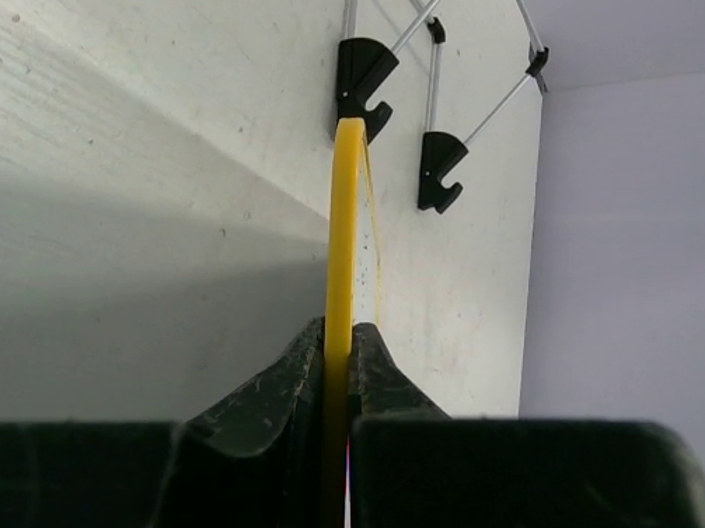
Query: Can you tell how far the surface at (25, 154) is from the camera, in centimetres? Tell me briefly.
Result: The depth is 19.5 cm.
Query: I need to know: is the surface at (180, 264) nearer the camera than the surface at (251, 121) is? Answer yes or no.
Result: yes
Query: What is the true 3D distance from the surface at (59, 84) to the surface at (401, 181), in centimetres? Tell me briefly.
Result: Around 29.2 cm.
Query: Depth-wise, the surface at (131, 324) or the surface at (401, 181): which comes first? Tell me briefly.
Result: The nearer one is the surface at (131, 324).
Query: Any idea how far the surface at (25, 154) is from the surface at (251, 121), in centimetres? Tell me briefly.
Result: Around 12.5 cm, point to point.
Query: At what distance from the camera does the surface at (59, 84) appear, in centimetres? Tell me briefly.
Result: 20.5 cm or so.
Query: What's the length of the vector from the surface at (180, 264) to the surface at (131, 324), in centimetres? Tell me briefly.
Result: Looks like 3.7 cm.
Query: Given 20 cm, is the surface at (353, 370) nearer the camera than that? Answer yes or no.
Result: yes
